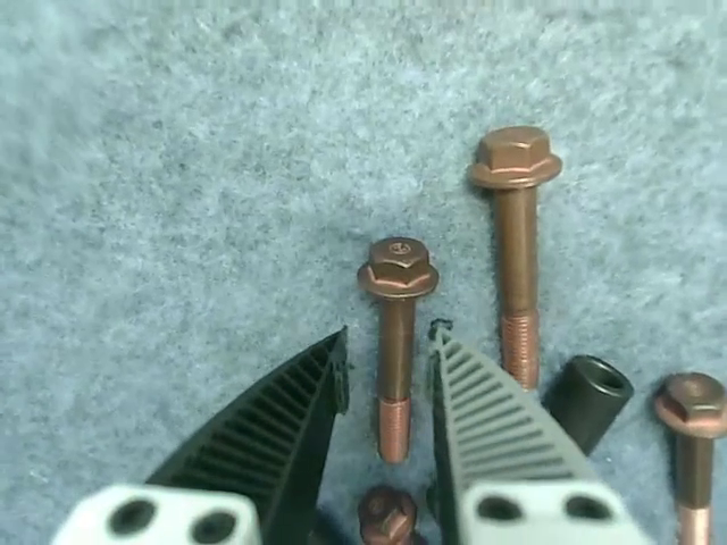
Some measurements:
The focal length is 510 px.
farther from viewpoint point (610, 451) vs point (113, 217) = point (610, 451)
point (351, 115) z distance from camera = 13 centimetres
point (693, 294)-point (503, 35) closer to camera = point (503, 35)
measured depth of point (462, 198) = 13 centimetres
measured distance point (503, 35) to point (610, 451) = 13 centimetres
